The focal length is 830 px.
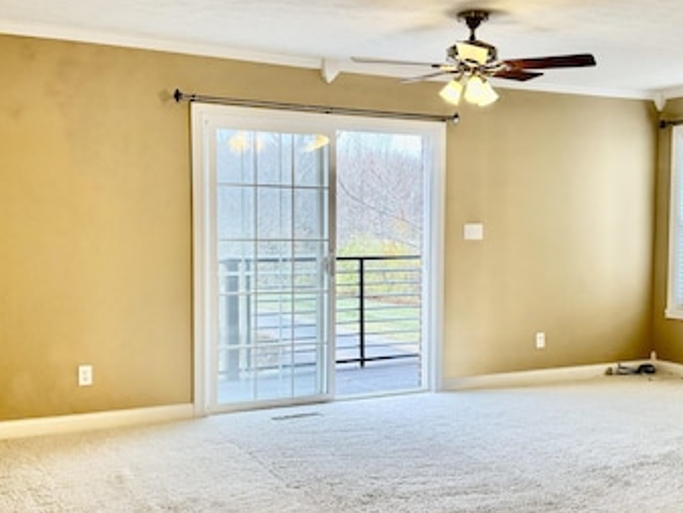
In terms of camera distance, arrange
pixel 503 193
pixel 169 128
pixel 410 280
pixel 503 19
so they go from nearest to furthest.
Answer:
pixel 503 19 → pixel 169 128 → pixel 503 193 → pixel 410 280

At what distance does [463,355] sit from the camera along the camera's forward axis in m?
6.46

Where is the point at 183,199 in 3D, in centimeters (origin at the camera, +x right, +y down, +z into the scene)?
(-102, -37, 554)

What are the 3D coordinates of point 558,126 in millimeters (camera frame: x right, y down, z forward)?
(1809, -1079, 6779)

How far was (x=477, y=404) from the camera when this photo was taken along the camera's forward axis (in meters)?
5.89

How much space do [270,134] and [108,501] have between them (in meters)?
2.79

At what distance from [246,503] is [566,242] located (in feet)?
13.1

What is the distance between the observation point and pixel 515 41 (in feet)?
16.9

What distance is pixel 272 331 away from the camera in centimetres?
585

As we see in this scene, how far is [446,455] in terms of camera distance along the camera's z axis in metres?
4.63

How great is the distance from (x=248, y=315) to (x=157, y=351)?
66cm

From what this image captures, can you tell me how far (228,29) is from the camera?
5.04 meters

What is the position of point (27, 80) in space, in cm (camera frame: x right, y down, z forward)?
(-185, -104, 511)

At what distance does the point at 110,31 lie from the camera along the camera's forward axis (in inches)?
205

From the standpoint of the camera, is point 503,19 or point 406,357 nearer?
point 503,19

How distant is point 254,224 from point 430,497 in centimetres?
253

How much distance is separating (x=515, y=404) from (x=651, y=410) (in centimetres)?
95

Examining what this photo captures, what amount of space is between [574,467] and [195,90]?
3.36 m

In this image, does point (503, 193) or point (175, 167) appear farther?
point (503, 193)

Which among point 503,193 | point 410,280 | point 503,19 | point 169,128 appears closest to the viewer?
point 503,19

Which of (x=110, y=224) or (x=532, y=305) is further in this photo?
(x=532, y=305)

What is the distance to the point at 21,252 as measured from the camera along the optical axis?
16.8 ft

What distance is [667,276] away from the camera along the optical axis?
7.08 meters
